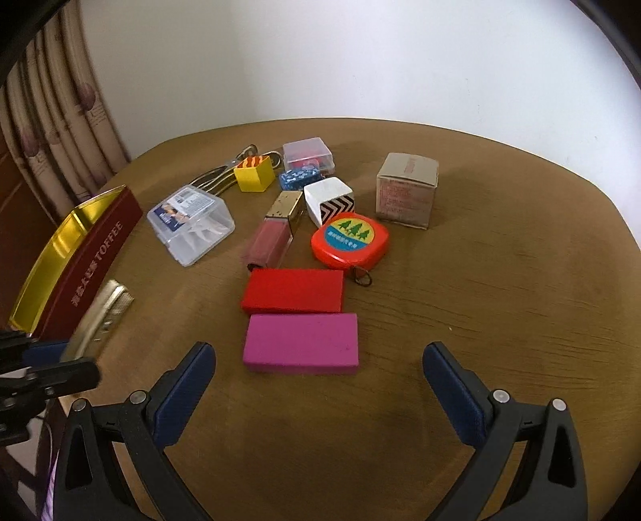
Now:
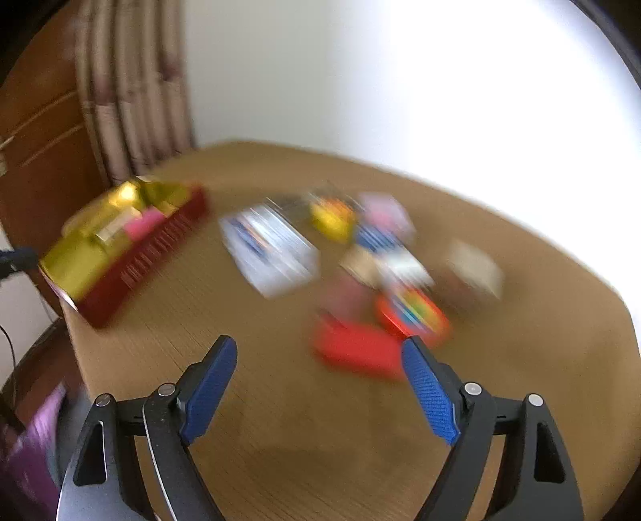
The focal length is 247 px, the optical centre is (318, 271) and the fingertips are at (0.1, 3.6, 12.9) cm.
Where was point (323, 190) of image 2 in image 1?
[246, 154]
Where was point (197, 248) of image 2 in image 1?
[136, 249]
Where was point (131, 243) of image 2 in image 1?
[74, 265]
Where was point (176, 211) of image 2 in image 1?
[106, 220]
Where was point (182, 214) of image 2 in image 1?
[116, 222]
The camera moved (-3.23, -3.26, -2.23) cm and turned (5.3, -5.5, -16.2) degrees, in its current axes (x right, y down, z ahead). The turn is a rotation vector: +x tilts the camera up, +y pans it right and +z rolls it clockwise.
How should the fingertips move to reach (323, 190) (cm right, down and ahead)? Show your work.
In image 1: (246, 154)
Lens distortion: too large to triangulate
Depth ≈ 34.9 cm
Right of the camera ≈ 0.8 cm
Down from the camera ≈ -11.9 cm
Offset = (right, down, depth) − fingertips = (0.8, -11.9, 34.9) − (0.1, 3.6, 12.9) = (0.7, -15.5, 22.0) cm
Between the fingers? no
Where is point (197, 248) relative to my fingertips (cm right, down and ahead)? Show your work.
In image 1: (136, 249)
Lens distortion: too large to triangulate
Depth ≈ 26.1 cm
Right of the camera ≈ -14.0 cm
Down from the camera ≈ -2.7 cm
Offset = (right, down, depth) − fingertips = (-14.0, -2.7, 26.1) − (0.1, 3.6, 12.9) = (-14.1, -6.3, 13.2) cm
Between the fingers? no
